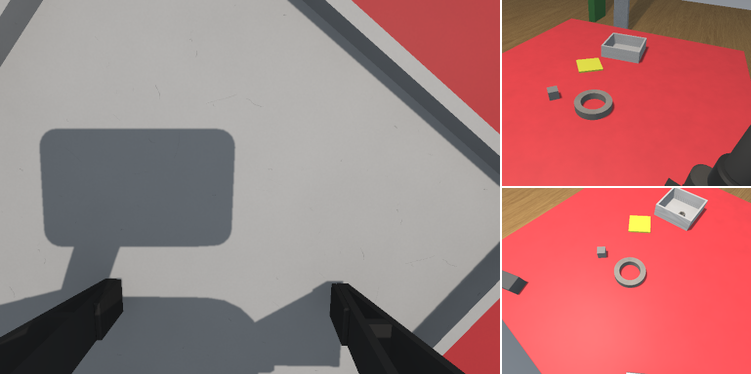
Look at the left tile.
Give me the depth of the tray at (236, 181). (in m)
Answer: Around 0.108 metres.
How far apart are the tray at (236, 181) and the point at (27, 213) in real space, point to point? (in m)
Answer: About 0.074 metres apart.
Distance of the point at (27, 213) from the lens? (in m)
Answer: About 0.109 metres from the camera.
Estimate the real-world distance between the point at (292, 122) and the point at (295, 248). (in m)
Answer: Close to 0.045 metres.
